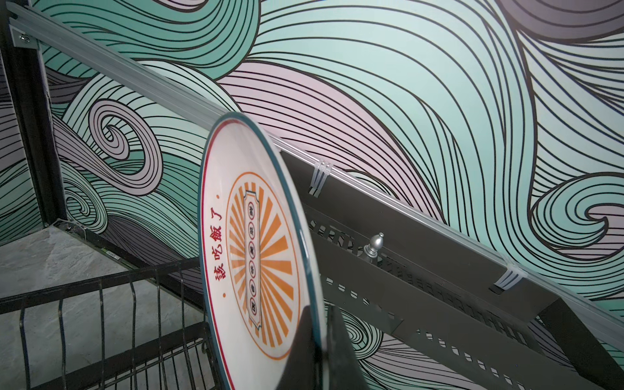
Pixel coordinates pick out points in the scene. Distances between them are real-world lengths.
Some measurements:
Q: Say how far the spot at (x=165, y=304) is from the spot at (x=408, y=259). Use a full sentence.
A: The real-world distance between the spot at (x=165, y=304) and the spot at (x=408, y=259) is approximately 483 millimetres.
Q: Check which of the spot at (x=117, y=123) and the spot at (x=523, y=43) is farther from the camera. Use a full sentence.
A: Comparing the spot at (x=117, y=123) with the spot at (x=523, y=43), the object at greater depth is the spot at (x=117, y=123).
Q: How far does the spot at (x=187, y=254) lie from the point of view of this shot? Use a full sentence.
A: From the viewpoint of this photo, the spot at (x=187, y=254) is 487 millimetres away.
